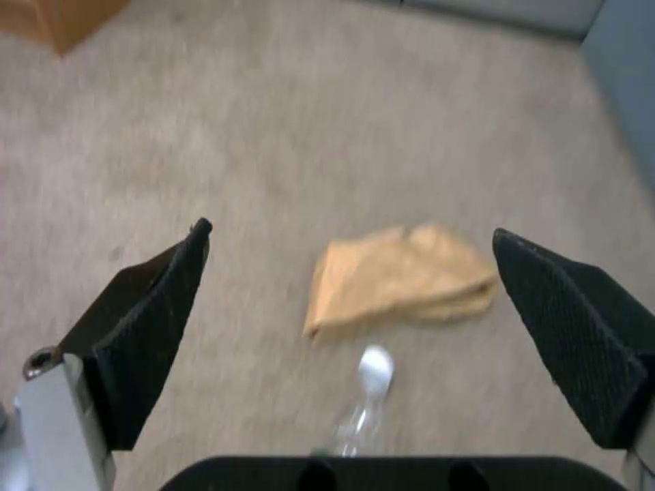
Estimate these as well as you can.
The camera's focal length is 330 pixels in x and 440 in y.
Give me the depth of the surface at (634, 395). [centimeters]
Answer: Along the camera's viewing axis, the surface at (634, 395) is 7.0 cm out.
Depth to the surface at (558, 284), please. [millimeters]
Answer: In camera coordinates, the surface at (558, 284) has a depth of 91 mm.
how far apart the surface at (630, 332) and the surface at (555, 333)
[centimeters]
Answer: The 3D distance between the surface at (630, 332) and the surface at (555, 333) comes to 1.9 cm.
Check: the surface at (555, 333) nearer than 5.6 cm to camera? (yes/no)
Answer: No.
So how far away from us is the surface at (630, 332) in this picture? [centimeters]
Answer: The depth of the surface at (630, 332) is 7.4 cm.
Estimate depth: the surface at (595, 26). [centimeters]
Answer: In camera coordinates, the surface at (595, 26) has a depth of 64.1 cm.
